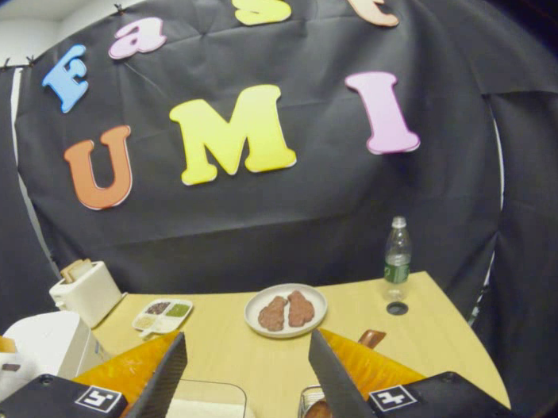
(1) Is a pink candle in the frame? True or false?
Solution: False.
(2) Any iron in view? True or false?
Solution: False.
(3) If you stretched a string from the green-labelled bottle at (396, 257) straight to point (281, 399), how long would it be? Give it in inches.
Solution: A straight line from the green-labelled bottle at (396, 257) to point (281, 399) would be 15.7 inches long.
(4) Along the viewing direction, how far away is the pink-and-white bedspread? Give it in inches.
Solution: The camera can't see the pink-and-white bedspread from here.
